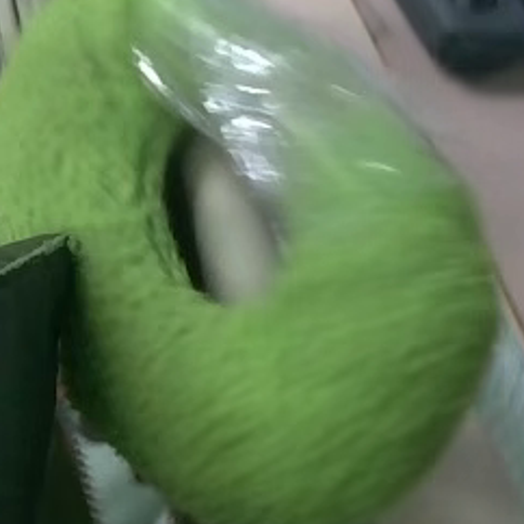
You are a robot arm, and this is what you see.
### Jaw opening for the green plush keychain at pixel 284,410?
about 4.9 cm

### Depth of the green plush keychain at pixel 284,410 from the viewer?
about 9.0 cm

